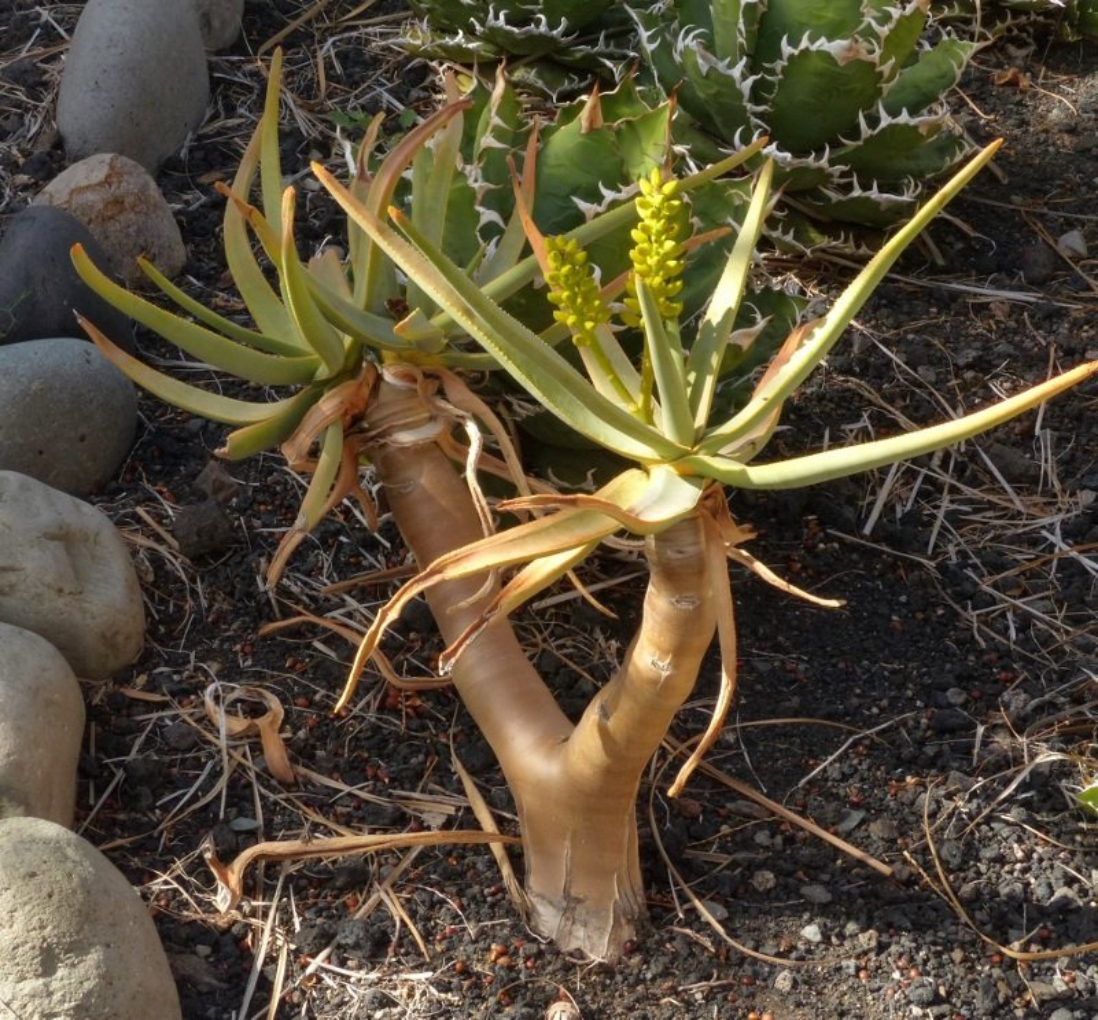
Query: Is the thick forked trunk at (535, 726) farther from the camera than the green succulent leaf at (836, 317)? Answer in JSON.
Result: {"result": true}
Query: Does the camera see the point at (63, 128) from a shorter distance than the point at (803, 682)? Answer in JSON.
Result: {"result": false}
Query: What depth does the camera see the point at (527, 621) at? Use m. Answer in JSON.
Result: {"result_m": 1.75}
